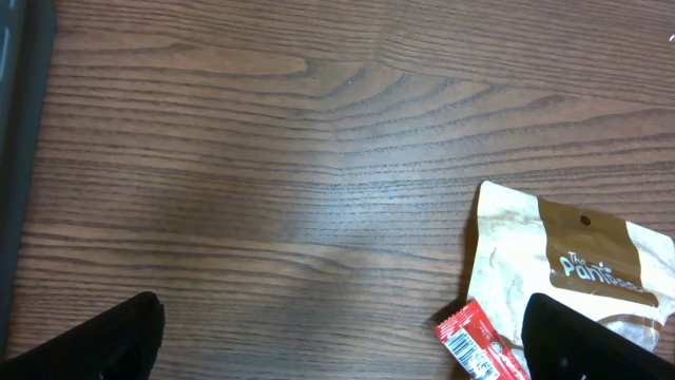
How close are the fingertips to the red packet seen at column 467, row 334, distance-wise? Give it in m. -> I'd put it at 0.15m.
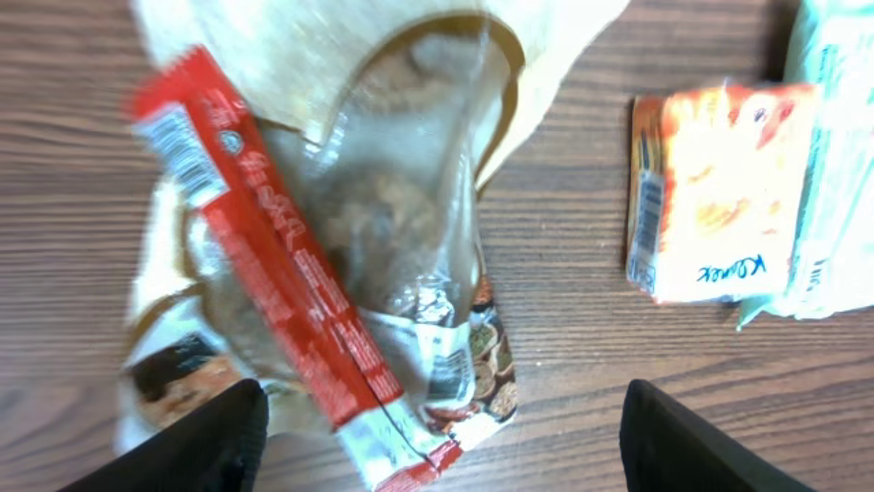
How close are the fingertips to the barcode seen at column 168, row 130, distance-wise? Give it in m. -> I'd put it at 0.12m.
